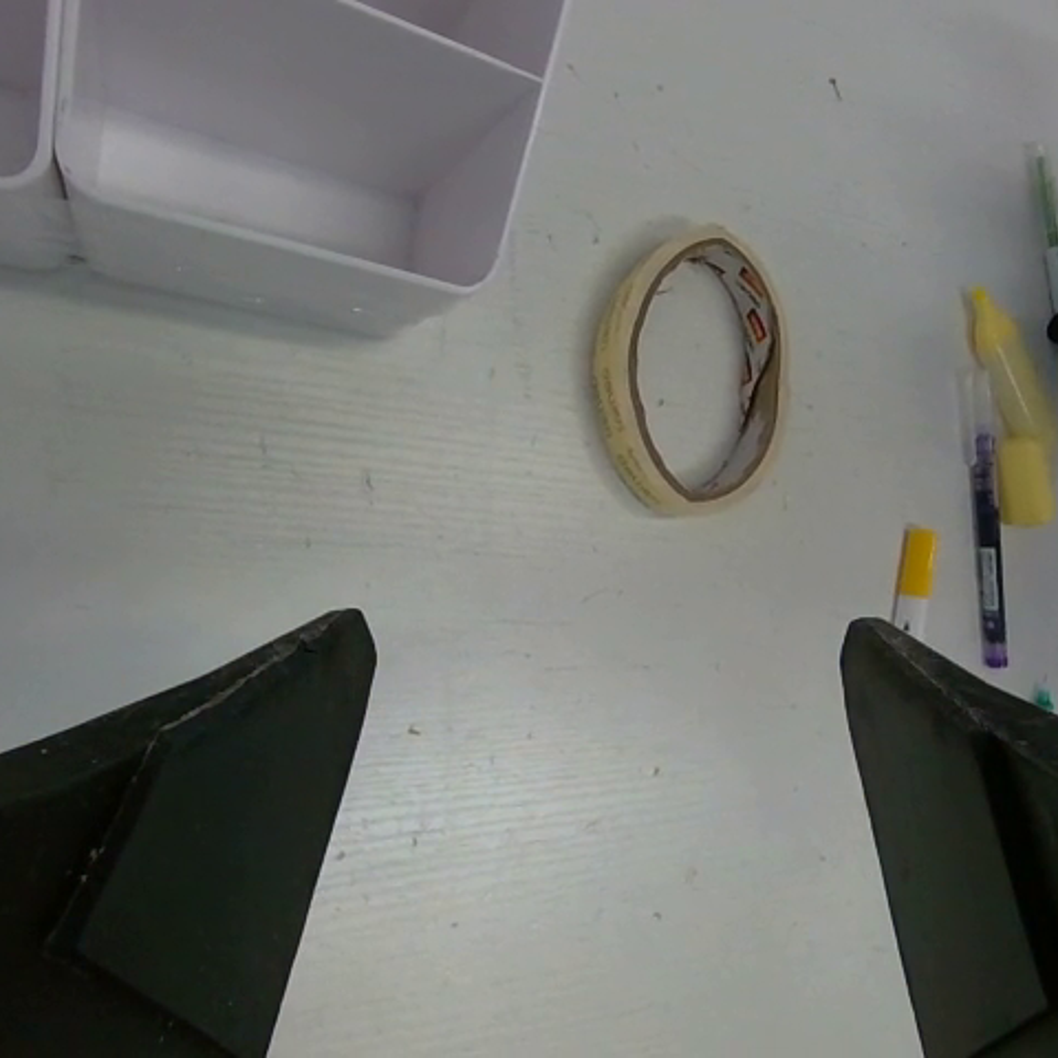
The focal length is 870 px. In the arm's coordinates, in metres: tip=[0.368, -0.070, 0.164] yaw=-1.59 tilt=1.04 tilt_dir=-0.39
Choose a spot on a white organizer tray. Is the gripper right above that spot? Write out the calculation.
White organizer tray: pixel (276, 265)
Spot straight below the gripper: (382, 609)
Gap right in the image ≈ -0.043 m
Gap up in the image ≈ 0.085 m
Image right, in the arm's axes = (cos(yaw), sin(yaw)) = (cos(-1.59), sin(-1.59)) = (-0.019, -1.000)
Image up, in the arm's axes = (-sin(yaw), cos(yaw)) = (1.000, -0.019)
Move = gap right × image right + gap up × image up = -0.043 × (-0.019, -1.000) + 0.085 × (1.000, -0.019) = (0.086, 0.041) m
Target = tip + move = (0.368, -0.070) + (0.086, 0.041) = (0.454, -0.029) m
Distance to move = √(0.086² + 0.041²) = 0.095 m
Lined up (within 0.02 m)? 0.095 ≥ 0.02, so no
